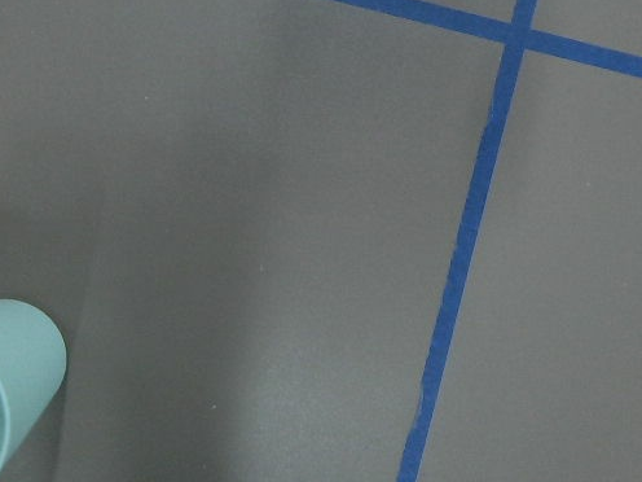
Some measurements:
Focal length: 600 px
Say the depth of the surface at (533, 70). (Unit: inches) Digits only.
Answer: 11.5
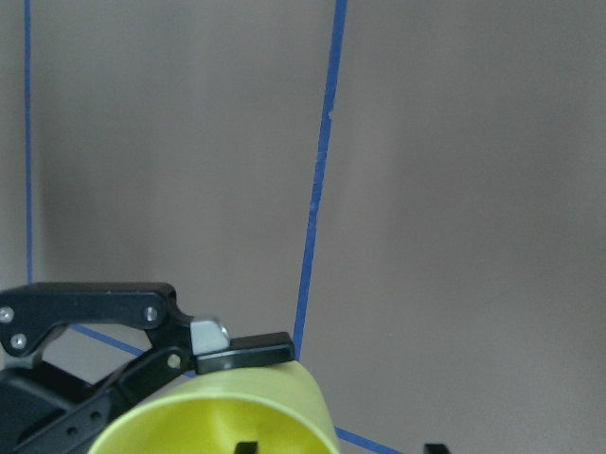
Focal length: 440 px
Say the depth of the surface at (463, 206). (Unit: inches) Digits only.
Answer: 13.3
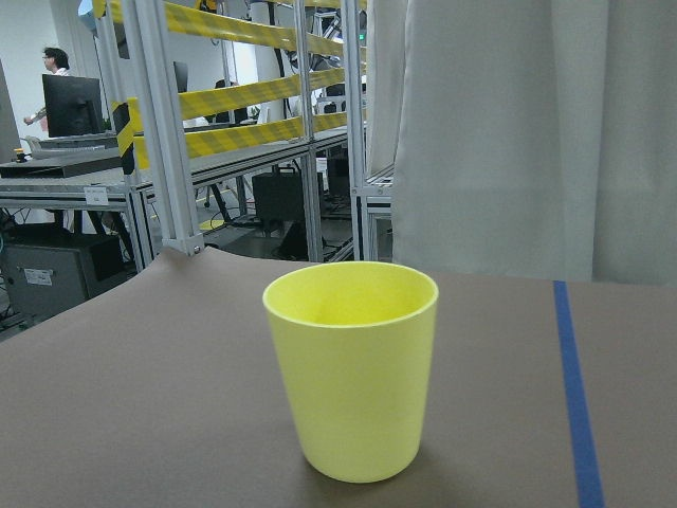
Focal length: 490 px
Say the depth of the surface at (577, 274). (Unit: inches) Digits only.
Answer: 35.5
